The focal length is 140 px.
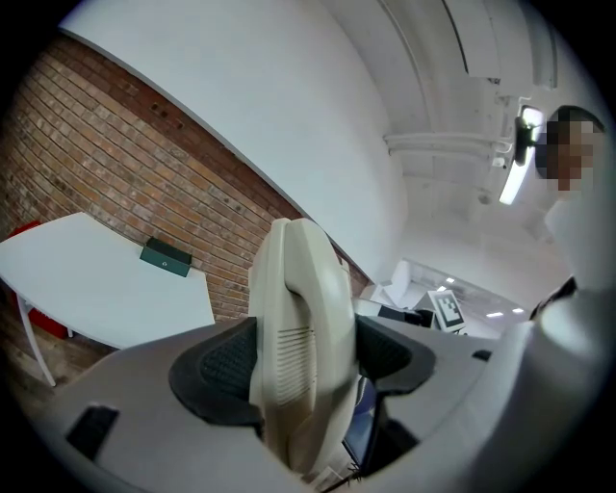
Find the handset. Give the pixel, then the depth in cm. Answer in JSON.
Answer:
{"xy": [299, 338], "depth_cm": 8.3}

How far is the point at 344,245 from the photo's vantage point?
1437 millimetres

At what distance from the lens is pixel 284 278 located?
87 millimetres

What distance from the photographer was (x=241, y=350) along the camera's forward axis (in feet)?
0.200

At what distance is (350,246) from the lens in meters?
1.522

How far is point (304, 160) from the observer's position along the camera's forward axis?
2.808ft

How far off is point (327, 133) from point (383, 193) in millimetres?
1136

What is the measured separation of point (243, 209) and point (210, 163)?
1.104 feet

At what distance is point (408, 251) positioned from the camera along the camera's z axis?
258.3 centimetres

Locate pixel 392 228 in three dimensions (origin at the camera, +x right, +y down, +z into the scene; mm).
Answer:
(1389, -312, 2220)

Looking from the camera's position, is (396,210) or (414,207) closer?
(396,210)

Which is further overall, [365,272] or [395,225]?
[395,225]

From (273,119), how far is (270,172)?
309 millimetres

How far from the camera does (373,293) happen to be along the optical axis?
249.6 cm

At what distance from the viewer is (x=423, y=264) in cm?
237.0

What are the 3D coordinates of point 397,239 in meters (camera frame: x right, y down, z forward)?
(1.732, -0.160, 2.600)

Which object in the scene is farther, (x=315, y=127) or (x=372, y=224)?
(x=372, y=224)

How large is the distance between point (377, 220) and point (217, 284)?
1861 mm
